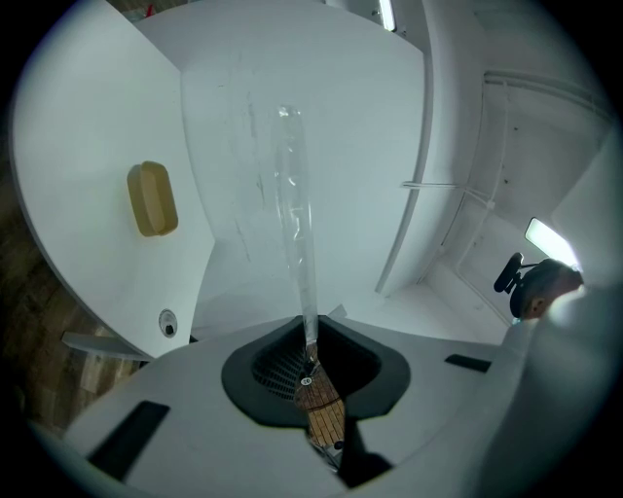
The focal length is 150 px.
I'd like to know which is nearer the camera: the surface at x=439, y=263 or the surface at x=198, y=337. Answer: The surface at x=198, y=337
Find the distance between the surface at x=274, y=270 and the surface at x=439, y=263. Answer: 79.8 inches
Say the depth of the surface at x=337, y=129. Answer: 22.5 inches
